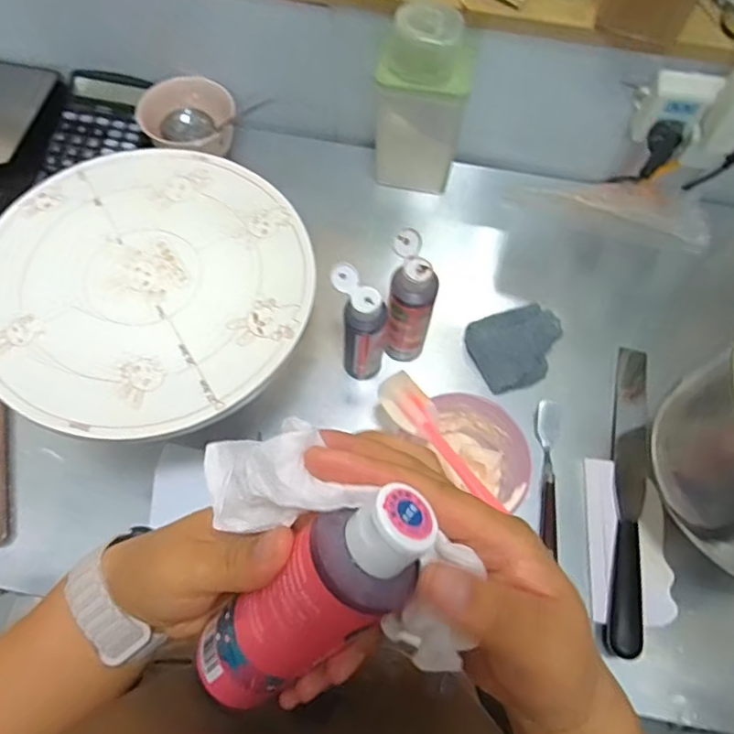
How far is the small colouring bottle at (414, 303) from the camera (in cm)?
58.6
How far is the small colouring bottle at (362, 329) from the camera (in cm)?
58.3
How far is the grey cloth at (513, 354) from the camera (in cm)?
63.7
